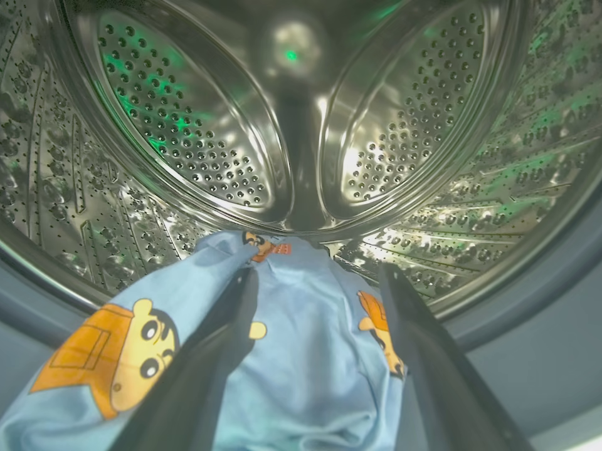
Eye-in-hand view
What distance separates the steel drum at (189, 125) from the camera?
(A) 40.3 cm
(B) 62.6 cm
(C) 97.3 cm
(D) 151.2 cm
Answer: (A)
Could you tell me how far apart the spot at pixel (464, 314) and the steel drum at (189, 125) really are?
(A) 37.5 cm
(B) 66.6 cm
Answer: (A)
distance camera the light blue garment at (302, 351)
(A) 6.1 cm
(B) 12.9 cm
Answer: (B)
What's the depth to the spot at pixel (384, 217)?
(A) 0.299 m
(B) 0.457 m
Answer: (B)
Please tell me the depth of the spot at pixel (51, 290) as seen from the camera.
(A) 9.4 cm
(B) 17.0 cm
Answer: (B)
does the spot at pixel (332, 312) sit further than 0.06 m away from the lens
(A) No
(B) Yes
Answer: (B)
